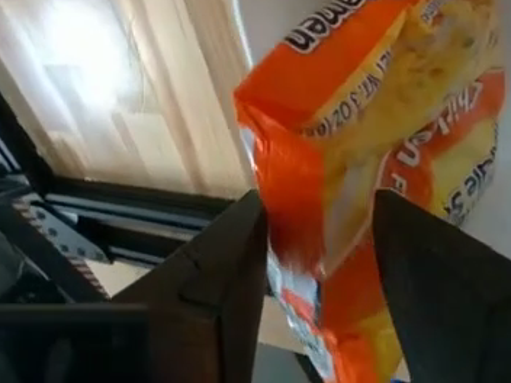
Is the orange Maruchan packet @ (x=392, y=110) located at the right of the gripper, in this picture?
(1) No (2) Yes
2

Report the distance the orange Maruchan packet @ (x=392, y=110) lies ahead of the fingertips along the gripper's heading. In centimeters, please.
0.7 cm

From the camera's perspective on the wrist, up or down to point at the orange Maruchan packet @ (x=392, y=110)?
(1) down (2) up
2

